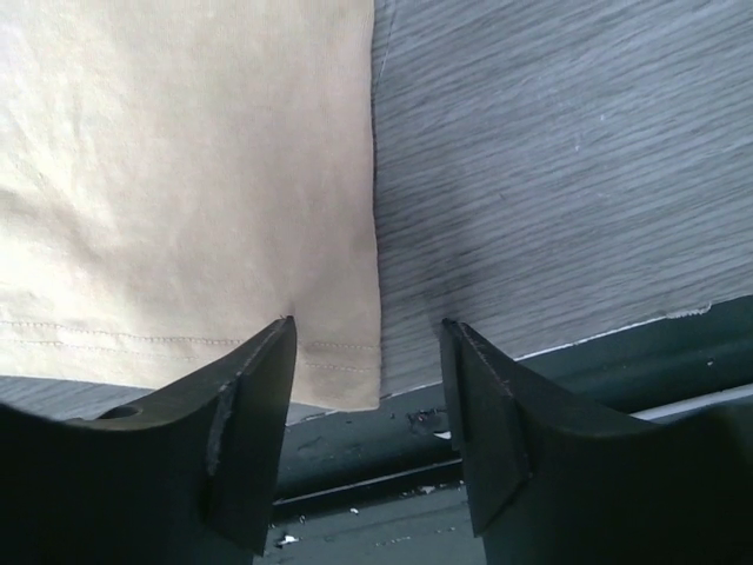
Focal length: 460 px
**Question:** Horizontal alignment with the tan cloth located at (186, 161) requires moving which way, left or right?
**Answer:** Going by the photo, left.

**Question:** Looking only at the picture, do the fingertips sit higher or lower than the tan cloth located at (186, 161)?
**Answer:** In the picture, the fingertips appear lower than the tan cloth located at (186, 161).

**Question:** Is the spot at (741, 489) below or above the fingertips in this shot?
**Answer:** The spot at (741, 489) appears below the fingertips in the shot.

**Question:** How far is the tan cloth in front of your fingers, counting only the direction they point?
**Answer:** The tan cloth is 3.7 cm ahead.

